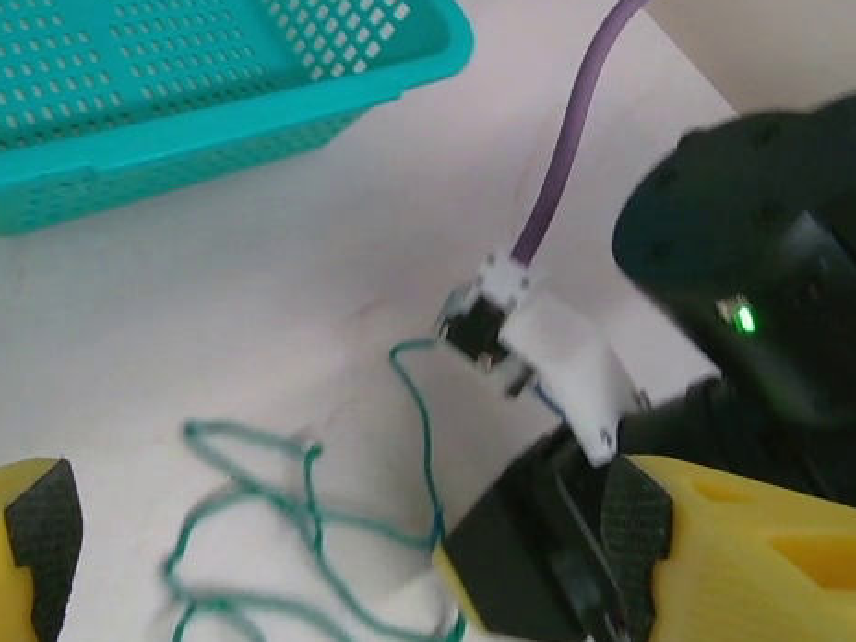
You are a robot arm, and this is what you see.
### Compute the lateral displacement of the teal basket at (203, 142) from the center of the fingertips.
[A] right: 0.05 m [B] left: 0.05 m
[B] left: 0.05 m

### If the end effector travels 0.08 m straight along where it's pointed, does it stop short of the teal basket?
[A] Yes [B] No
[A] Yes

